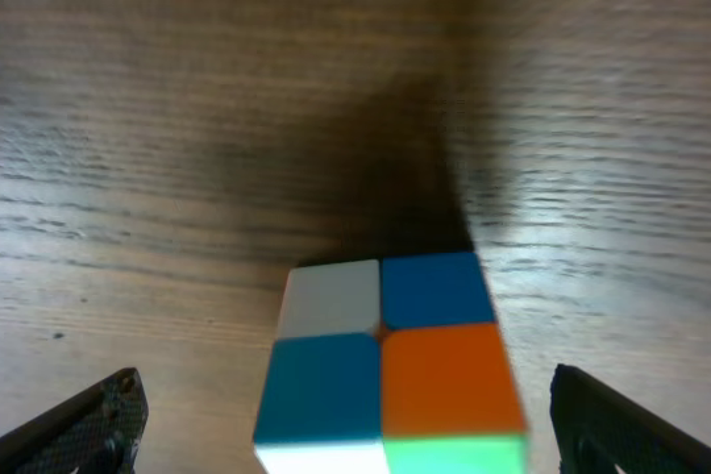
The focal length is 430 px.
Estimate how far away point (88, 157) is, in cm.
10.2
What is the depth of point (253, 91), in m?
0.090
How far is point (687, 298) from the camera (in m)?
0.114
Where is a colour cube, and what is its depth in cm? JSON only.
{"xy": [391, 400], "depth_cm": 8.0}
